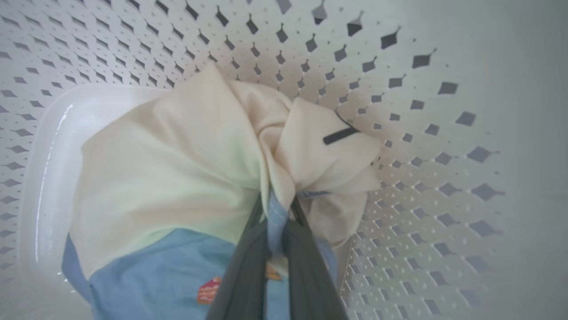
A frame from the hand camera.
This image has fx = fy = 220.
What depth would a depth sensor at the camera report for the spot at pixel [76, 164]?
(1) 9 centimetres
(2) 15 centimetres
2
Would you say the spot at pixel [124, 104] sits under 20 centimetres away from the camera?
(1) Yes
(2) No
1
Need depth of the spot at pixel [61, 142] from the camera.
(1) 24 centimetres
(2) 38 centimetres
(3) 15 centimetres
3
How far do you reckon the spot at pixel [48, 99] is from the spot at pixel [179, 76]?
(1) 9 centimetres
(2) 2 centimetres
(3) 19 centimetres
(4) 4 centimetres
1
